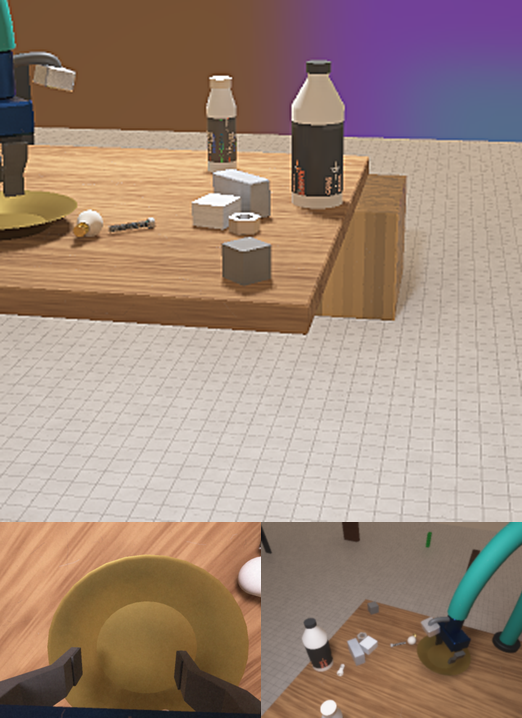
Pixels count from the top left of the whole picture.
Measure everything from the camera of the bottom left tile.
Estimate how far from the lens the plate at (x=146, y=632) is.
Answer: 16 cm.
At what distance from the camera does the spot at pixel (x=26, y=600) appear?
Answer: 16 cm.
How far would I have to move to get from the spot at pixel (x=236, y=568) to the plate at (x=146, y=632) in a straight line?
Answer: 10 cm.
From the camera, how far is the spot at pixel (x=236, y=568)?
Answer: 14 cm.
